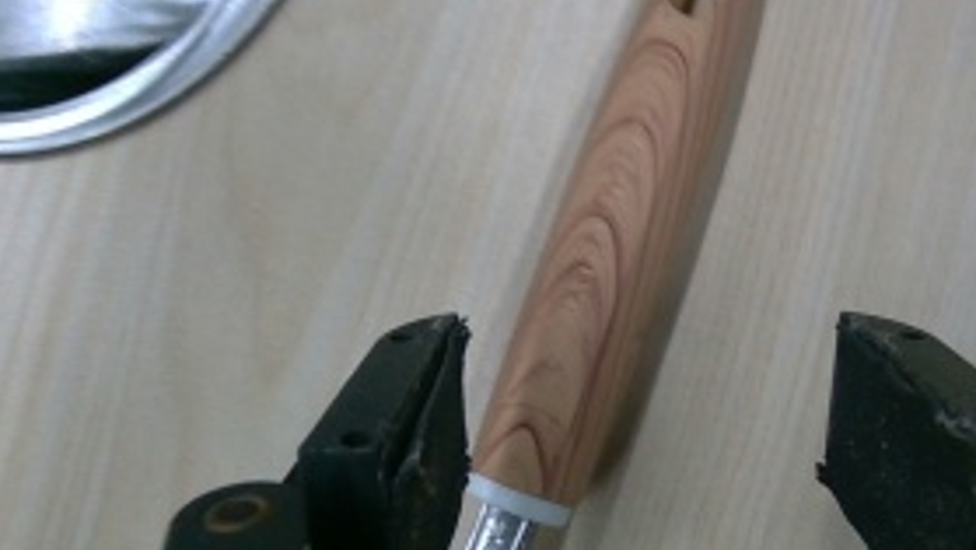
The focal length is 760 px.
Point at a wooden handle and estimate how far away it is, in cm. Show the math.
Pixel: (599, 285)
Opposite edges: (576, 173), (690, 217)
Span in pixels = sqrt((690 - 576)^2 + (217 - 173)^2) = 122 px
Real span: about 2.4 cm
Depth = focal length * real span / span in pixels = 760 * 2.4 / 122 = 15.0 cm
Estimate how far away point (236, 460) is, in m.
0.161
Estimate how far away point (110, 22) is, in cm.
16.8
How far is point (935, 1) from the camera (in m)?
0.150
